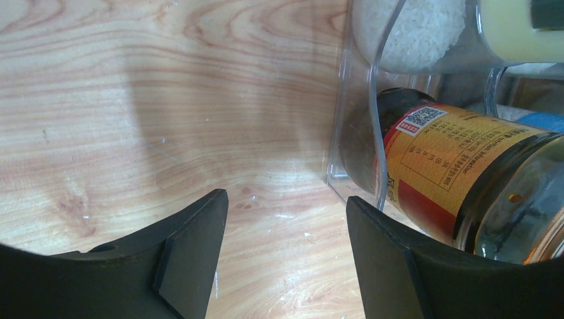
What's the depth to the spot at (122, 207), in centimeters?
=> 15.8 cm.
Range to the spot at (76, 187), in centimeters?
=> 14.7 cm.
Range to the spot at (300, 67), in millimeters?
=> 162 mm.
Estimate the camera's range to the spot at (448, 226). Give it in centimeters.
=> 12.0 cm.
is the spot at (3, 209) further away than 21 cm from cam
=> No.
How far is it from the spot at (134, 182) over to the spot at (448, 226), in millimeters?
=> 157 mm.
